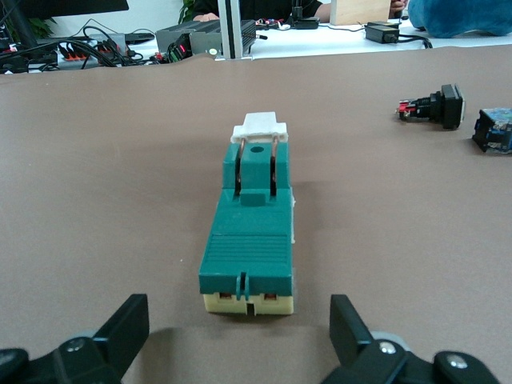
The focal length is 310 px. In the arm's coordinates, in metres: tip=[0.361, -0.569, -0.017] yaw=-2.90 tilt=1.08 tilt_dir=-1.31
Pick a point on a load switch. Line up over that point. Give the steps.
Load switch: pixel (252, 232)
Going straight down, the gripper lands at: (239, 312)
Error right in the image ≈ 0.010 m
Error up in the image ≈ 0.019 m
Image right, in the arm's axes = (cos(yaw), sin(yaw)) = (cos(-2.90), sin(-2.90)) = (-0.971, -0.239)
Image up, in the arm's axes = (-sin(yaw), cos(yaw)) = (0.239, -0.971)
Move = error right · image right + error up · image up = 0.010 · (-0.971, -0.239) + 0.019 · (0.239, -0.971) = (-0.005, -0.021) m
Target = tip + move = (0.361, -0.569) + (-0.005, -0.021) = (0.356, -0.590) m
Distance to move = √((-0.005)² + (-0.021)²) = 0.022 m
Lined up to begin with (within 0.02 m)? 0.022 ≥ 0.02, so no
